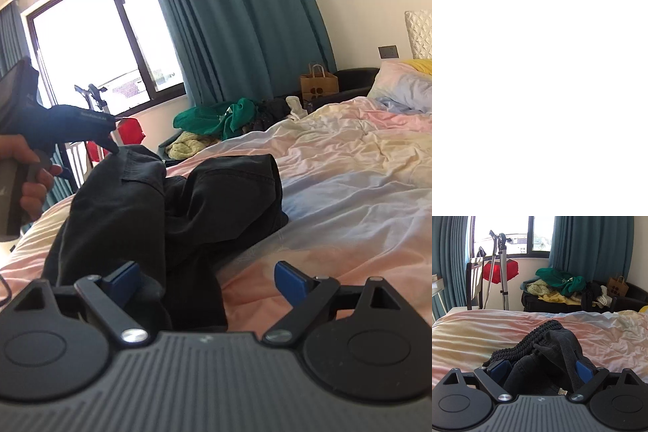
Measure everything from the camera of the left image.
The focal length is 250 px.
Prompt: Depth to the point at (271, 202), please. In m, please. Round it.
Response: 0.30 m.

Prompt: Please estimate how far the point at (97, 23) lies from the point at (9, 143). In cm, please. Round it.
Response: 215 cm.

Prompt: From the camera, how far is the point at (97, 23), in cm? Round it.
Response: 142 cm.

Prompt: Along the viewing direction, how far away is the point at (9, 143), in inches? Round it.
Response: 6 in.

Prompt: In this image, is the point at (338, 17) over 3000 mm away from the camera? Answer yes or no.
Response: No.

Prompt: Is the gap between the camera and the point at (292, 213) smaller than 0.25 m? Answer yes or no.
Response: No.

